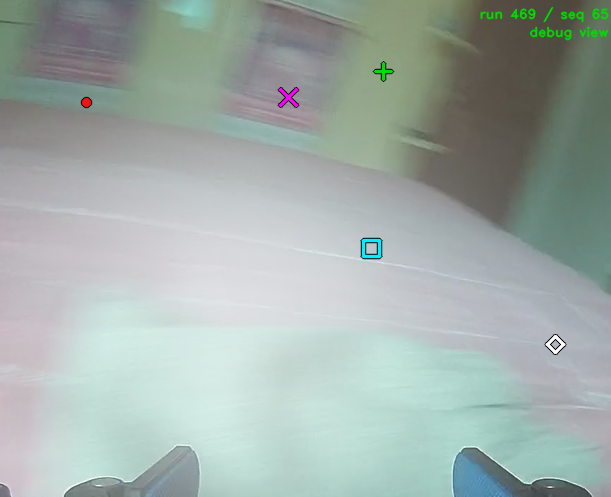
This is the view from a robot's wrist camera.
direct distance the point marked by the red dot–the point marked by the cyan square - 1.46 metres
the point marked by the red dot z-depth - 1.84 metres
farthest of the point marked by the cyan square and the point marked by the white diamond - the point marked by the cyan square
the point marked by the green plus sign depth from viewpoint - 2.15 metres
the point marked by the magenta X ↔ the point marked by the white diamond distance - 1.59 metres
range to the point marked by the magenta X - 2.06 metres
